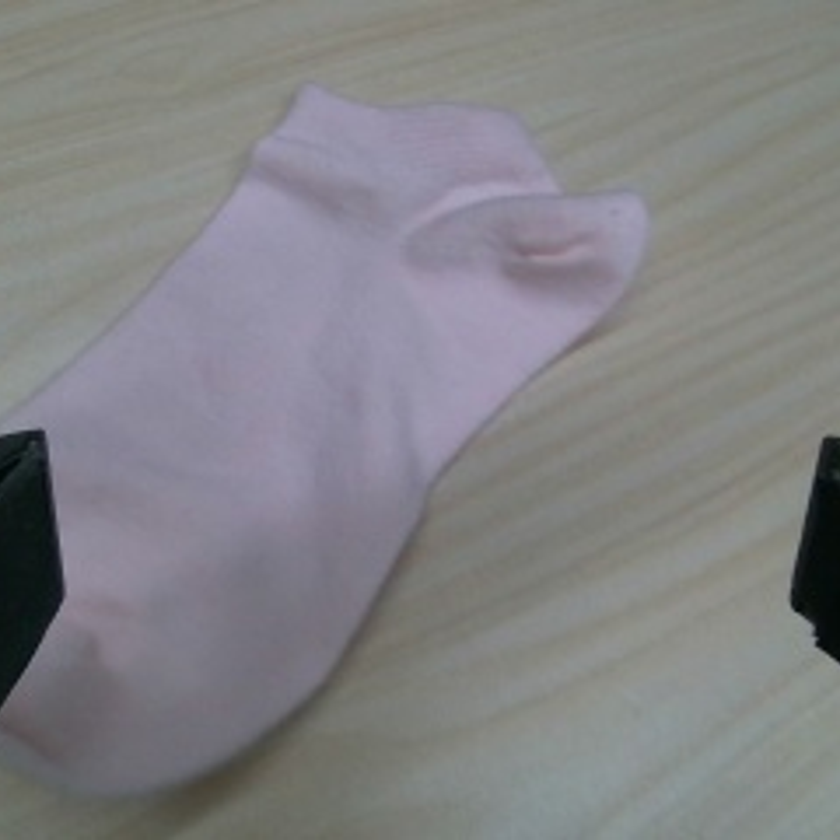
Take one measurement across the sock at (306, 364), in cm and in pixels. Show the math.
Real size ≈ 18.2 cm
Endpoints: (6, 756), (500, 112)
Apparent size = sqrt((500 - 6)^2 + (756 - 112)^2) = 812 px
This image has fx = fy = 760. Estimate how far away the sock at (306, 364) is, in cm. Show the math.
Depth = focal length * real size / apparent size = 760 * 18.2 / 812 = 17.0 cm
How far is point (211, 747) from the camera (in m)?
0.144
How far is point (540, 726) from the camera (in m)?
0.154
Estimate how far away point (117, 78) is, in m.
0.188
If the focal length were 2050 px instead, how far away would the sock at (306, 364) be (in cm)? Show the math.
Depth = focal length * real size / apparent size = 2050 * 18.2 / 812 = 45.9 cm
